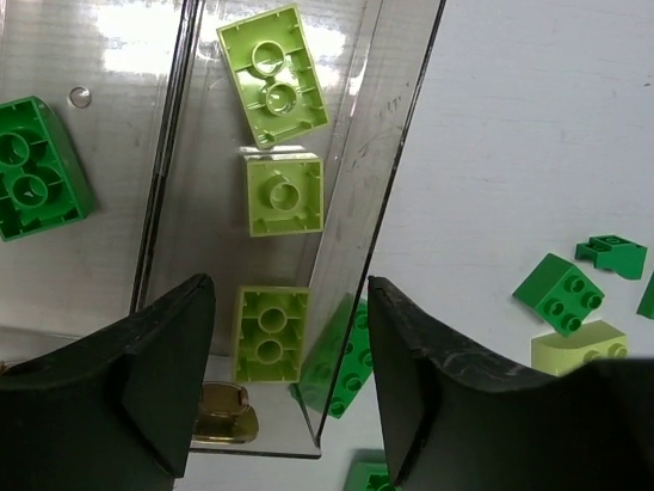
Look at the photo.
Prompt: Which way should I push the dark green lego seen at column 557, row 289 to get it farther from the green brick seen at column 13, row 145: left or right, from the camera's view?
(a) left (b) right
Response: b

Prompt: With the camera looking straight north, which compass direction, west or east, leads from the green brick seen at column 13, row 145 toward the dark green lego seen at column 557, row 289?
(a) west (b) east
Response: b

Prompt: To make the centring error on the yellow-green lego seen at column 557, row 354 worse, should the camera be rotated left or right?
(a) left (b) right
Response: a

